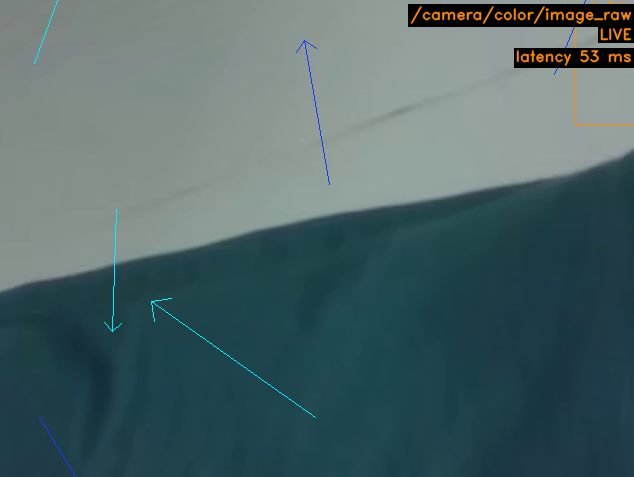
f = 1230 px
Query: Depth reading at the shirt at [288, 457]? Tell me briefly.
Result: It's 40.3 centimeters away.
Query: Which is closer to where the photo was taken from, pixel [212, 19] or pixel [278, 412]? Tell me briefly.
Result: Pixel [278, 412] is in front.
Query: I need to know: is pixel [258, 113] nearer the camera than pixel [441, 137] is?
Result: Nope.
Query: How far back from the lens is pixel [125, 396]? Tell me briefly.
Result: Depth: 48.2 centimeters.
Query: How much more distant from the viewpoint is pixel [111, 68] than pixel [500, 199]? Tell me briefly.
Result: About 25.0 centimeters.
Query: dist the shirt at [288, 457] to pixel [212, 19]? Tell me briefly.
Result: I'd say 28.6 centimeters.
